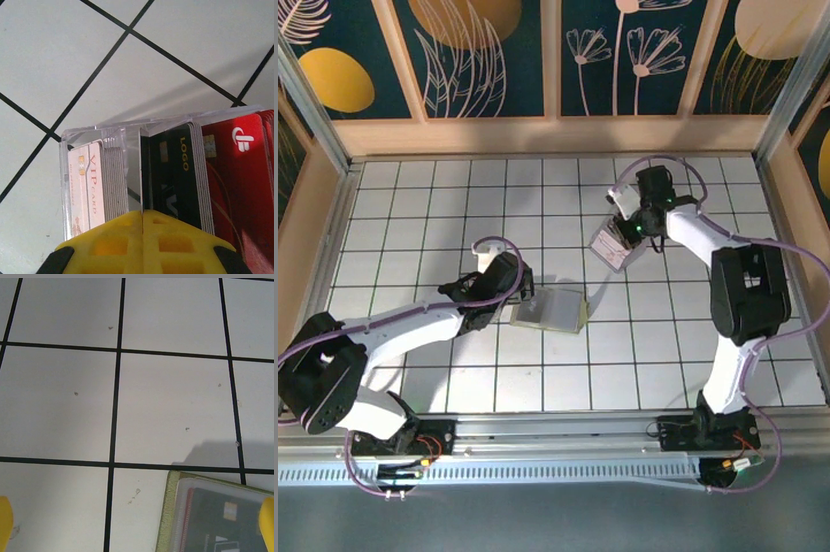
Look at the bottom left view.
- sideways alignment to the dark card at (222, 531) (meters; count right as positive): +0.061
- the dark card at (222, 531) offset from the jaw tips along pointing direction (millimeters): 52
